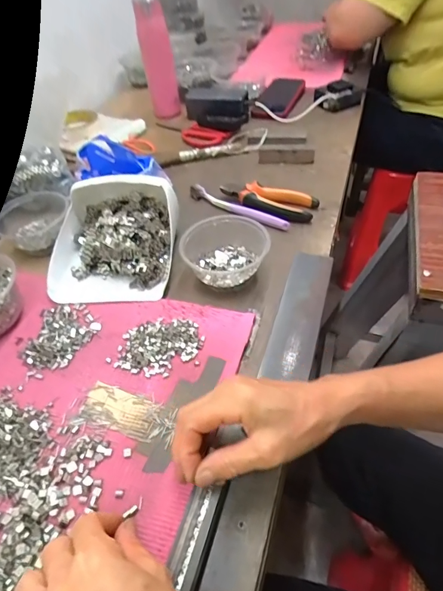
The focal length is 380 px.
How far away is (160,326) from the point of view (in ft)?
1.38

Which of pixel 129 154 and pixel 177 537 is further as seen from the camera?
pixel 129 154

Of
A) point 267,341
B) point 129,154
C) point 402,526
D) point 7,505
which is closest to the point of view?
point 7,505

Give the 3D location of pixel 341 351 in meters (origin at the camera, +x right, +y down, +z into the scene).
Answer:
(0.351, 0.164, 1.124)

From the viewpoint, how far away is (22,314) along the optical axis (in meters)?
0.46

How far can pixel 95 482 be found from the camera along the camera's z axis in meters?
0.32

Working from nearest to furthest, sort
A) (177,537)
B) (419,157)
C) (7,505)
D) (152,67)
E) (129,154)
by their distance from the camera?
(177,537) → (7,505) → (129,154) → (152,67) → (419,157)

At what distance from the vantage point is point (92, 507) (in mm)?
308

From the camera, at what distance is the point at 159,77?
0.80 m

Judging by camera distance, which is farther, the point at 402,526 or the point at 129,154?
the point at 129,154

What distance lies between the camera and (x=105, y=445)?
342mm

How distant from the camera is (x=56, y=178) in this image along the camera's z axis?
60.5cm

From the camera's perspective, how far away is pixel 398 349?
22.88 inches

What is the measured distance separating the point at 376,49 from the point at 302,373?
1.17 meters

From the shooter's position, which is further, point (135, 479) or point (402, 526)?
point (402, 526)

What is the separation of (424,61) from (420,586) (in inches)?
41.89

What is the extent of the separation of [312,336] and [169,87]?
66.5cm

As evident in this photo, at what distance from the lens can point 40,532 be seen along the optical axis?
0.969 feet

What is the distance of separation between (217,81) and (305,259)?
0.56 meters

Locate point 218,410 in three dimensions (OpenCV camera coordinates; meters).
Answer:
(-0.002, 0.082, 0.274)

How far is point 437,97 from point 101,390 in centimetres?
103.5

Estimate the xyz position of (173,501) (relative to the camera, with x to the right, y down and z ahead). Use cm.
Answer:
(-3.9, 16.5, 31.0)

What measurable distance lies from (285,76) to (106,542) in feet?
3.31
